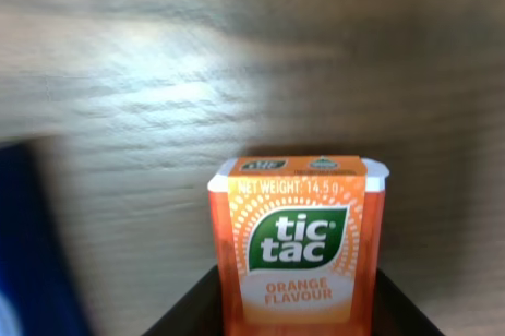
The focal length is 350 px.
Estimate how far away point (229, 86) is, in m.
0.098
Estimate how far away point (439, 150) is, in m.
0.106
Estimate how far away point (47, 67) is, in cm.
9.3
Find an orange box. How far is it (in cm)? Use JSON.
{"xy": [296, 205], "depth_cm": 7.3}
